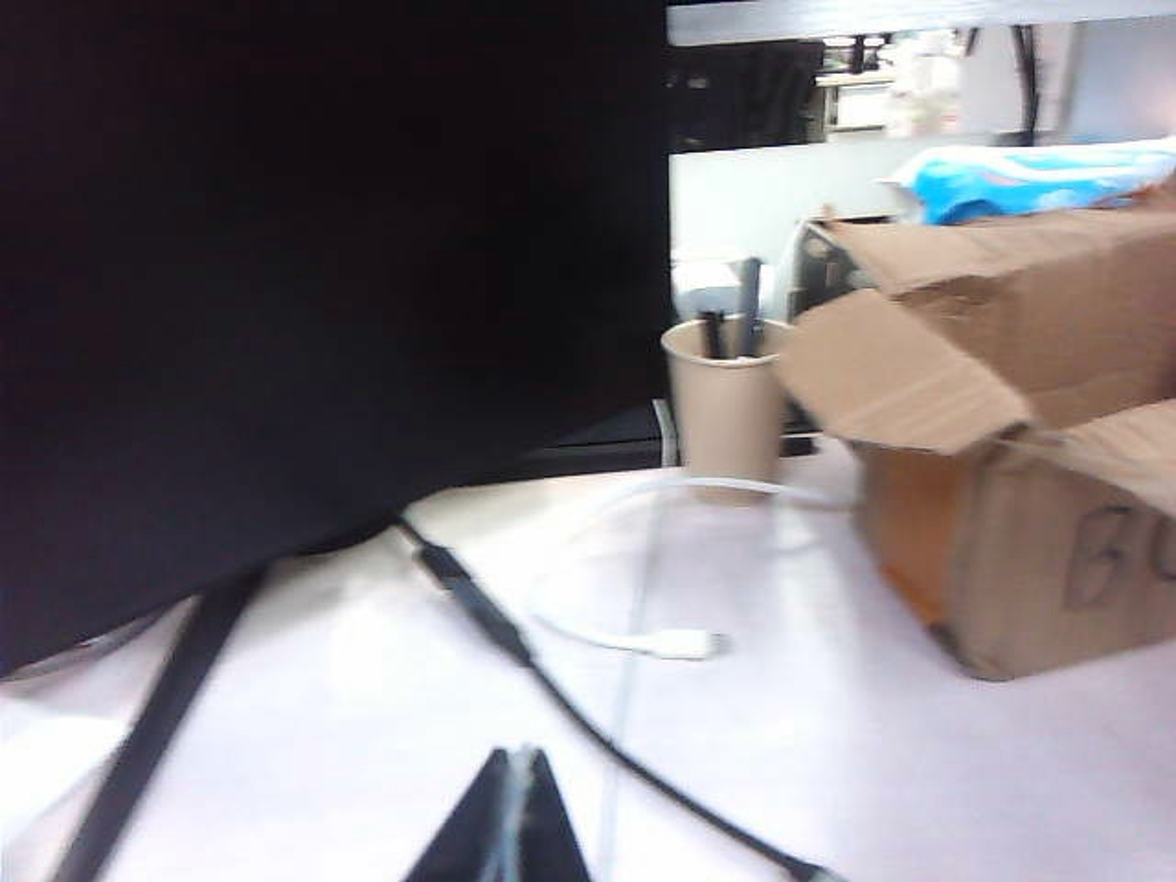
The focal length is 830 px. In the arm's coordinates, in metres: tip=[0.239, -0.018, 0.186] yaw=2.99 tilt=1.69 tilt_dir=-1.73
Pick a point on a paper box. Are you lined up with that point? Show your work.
Paper box: pixel (998, 384)
Spot straight below the gripper: below the image
Offset right in the image ~ 0.139 m
Offset up in the image ~ 0.193 m
Image right, in the arm's axes = (cos(yaw), sin(yaw)) = (cos(2.99), sin(2.99)) = (-0.989, 0.151)
Image up, in the arm's axes = (-sin(yaw), cos(yaw)) = (-0.151, -0.989)
Move = offset right * image right + offset up * image up = 0.139 * (-0.989, 0.151) + 0.193 * (-0.151, -0.989) = (-0.167, -0.170) m
Target = tip + move = (0.239, -0.018) + (-0.167, -0.170) = (0.072, -0.188) m
Length of the move = sqrt((-0.167)**2 + (-0.170)**2) = 0.238 m
Lined up (within 0.02 m)? 0.238 >= 0.02, so no
